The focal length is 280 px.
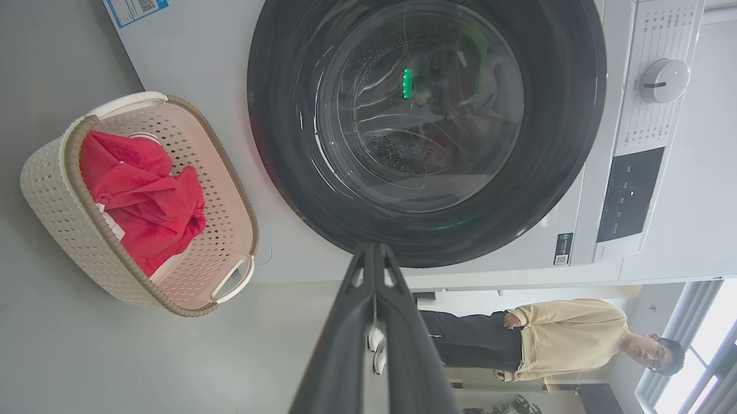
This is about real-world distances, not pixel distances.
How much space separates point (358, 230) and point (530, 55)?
1.145 feet

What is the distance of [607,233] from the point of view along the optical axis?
0.471 m

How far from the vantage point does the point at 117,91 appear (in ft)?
1.434

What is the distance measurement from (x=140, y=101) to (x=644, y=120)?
0.679 metres

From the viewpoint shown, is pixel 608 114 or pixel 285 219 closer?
pixel 608 114

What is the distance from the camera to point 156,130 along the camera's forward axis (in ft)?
1.381

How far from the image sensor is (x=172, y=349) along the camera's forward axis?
1.785 ft

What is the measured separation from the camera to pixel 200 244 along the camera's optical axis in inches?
21.91

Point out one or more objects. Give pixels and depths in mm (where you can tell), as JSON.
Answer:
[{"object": "person", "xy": [553, 338]}, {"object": "door", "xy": [426, 126]}, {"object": "basket", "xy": [51, 195]}, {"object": "clothes", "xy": [138, 195], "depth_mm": 369}]

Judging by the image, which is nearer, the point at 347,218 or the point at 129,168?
the point at 129,168

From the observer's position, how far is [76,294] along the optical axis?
0.374 meters

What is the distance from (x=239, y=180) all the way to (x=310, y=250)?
191 millimetres

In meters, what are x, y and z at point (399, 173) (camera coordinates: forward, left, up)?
(0.497, -0.054, 0.082)

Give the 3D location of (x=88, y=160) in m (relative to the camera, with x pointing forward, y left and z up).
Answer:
(0.310, 0.326, 0.069)

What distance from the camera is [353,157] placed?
49.1cm

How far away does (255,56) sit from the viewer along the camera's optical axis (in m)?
0.399

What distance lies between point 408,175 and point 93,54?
52.4cm
